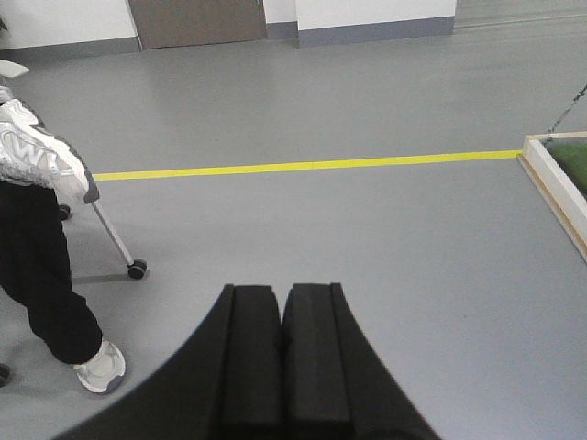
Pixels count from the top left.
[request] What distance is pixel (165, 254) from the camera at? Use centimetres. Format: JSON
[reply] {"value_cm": 152.1}
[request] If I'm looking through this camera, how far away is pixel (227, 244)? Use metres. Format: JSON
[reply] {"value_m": 1.521}
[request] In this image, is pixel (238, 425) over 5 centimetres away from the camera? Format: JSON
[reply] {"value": true}
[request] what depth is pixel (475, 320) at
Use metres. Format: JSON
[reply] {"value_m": 1.166}
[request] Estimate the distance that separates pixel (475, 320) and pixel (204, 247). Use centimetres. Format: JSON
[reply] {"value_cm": 84.5}
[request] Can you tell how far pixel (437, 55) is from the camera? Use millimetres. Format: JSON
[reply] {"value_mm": 2635}
